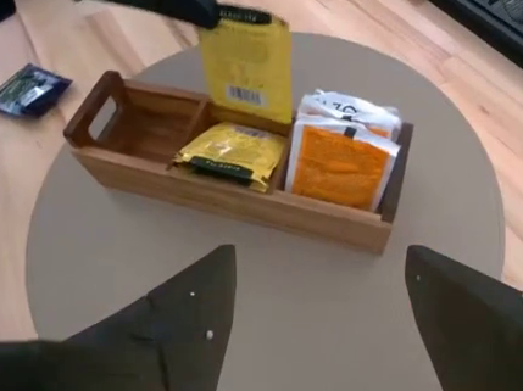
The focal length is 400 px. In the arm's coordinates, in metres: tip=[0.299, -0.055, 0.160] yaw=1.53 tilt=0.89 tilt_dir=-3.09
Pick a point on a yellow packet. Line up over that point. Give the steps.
Yellow packet: at (246, 46)
Going straight down, the gripper lands at: (331, 356)
Error right in the picture: about -0.044 m
Error up in the picture: about 0.162 m
Picture right, in the arm's axes = (cos(yaw), sin(yaw)) = (cos(1.53), sin(1.53)) = (0.041, 0.999)
Picture up, in the arm's axes = (-sin(yaw), cos(yaw)) = (-0.999, 0.041)
Move = error right * picture right + error up * picture up = -0.044 * (0.041, 0.999) + 0.162 * (-0.999, 0.041) = (-0.164, -0.037) m
Goal = tip + move = (0.299, -0.055) + (-0.164, -0.037) = (0.135, -0.092) m
Length of the move = sqrt((-0.164)^2 + (-0.037)^2) = 0.168 m
Lined up before moving (within 0.02 m)? 0.168 >= 0.02, so no
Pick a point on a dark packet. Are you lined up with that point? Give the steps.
Dark packet: at (27, 95)
Going straight down, the gripper lands at: (331, 356)
Error right in the picture: about -0.284 m
Error up in the picture: about 0.236 m
Picture right, in the arm's axes = (cos(yaw), sin(yaw)) = (cos(1.53), sin(1.53)) = (0.041, 0.999)
Picture up, in the arm's axes = (-sin(yaw), cos(yaw)) = (-0.999, 0.041)
Move = error right * picture right + error up * picture up = -0.284 * (0.041, 0.999) + 0.236 * (-0.999, 0.041) = (-0.247, -0.274) m
Goal = tip + move = (0.299, -0.055) + (-0.247, -0.274) = (0.052, -0.329) m
Length of the move = sqrt((-0.247)^2 + (-0.274)^2) = 0.369 m
Lined up (within 0.02 m)? 0.369 >= 0.02, so no
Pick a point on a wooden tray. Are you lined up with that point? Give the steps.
Wooden tray: at (162, 115)
Going straight down, the gripper lands at: (331, 356)
Error right in the picture: about -0.137 m
Error up in the picture: about 0.193 m
Picture right, in the arm's axes = (cos(yaw), sin(yaw)) = (cos(1.53), sin(1.53)) = (0.041, 0.999)
Picture up, in the arm's axes = (-sin(yaw), cos(yaw)) = (-0.999, 0.041)
Move = error right * picture right + error up * picture up = -0.137 * (0.041, 0.999) + 0.193 * (-0.999, 0.041) = (-0.198, -0.129) m
Goal = tip + move = (0.299, -0.055) + (-0.198, -0.129) = (0.101, -0.184) m
Length of the move = sqrt((-0.198)^2 + (-0.129)^2) = 0.236 m
Lined up (within 0.02 m)? 0.236 >= 0.02, so no
